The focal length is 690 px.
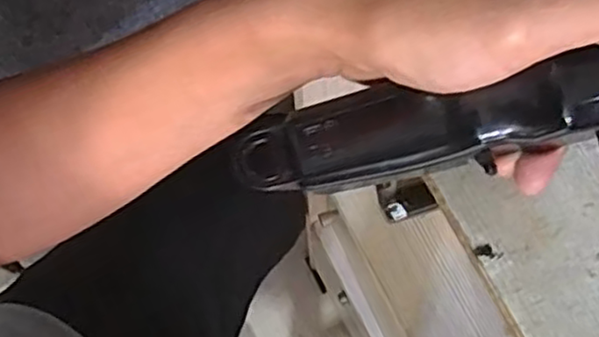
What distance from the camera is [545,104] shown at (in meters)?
0.248

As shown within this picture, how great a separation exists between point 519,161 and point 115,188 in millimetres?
188

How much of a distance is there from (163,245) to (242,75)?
37.4 cm

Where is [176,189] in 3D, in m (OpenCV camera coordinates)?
(-0.111, 0.020, 0.622)

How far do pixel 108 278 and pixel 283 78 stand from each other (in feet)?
1.301

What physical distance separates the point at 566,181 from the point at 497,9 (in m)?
0.094

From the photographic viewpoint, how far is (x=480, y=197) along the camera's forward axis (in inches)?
10.67

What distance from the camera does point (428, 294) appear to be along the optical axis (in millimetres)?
524

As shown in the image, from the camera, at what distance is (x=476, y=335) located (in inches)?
20.27

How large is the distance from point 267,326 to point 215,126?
0.868 metres

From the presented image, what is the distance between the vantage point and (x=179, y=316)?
615 millimetres

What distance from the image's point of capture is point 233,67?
27.3 cm

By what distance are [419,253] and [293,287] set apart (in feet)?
2.080

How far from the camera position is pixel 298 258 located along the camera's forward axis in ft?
3.763

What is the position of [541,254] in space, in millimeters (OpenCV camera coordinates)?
(93, 34, 262)

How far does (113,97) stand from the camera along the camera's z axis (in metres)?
0.298

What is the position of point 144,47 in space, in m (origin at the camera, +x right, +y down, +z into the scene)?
(-0.064, -0.049, 0.286)

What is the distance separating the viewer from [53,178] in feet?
1.070
